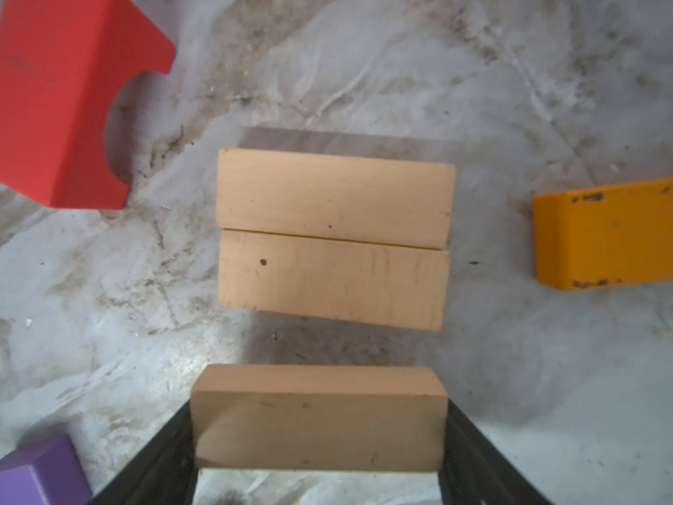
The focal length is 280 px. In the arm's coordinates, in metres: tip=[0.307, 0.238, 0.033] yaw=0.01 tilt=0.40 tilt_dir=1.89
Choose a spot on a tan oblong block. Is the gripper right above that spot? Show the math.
Tan oblong block: at (319, 418)
Going straight down, the gripper lands at: (315, 412)
Gap right in the image: about 0.002 m
Gap up in the image: about 0.005 m (measured in the arm's xy plane; from this camera angle, the point appears below the landing spot)
Image right, in the arm's axes = (cos(yaw), sin(yaw)) = (cos(0.01), sin(0.01)) = (1.000, 0.010)
Image up, in the arm's axes = (-sin(yaw), cos(yaw)) = (-0.010, 1.000)
Move = gap right * image right + gap up * image up = 0.002 * (1.000, 0.010) + 0.005 * (-0.010, 1.000) = (0.002, 0.005) m
New position = tip + move = (0.307, 0.238) + (0.002, 0.005) = (0.309, 0.243) m
Distance to move = sqrt(0.002^2 + 0.005^2) = 0.005 m
Lined up (within 0.02 m)? 0.005 < 0.02, so yes
